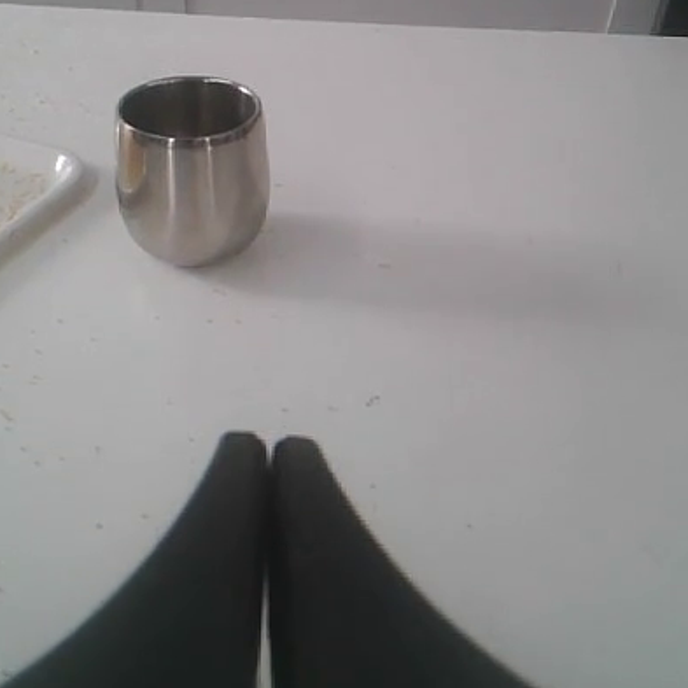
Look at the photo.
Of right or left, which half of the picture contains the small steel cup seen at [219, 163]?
left
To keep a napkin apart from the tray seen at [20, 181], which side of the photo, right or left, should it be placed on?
right
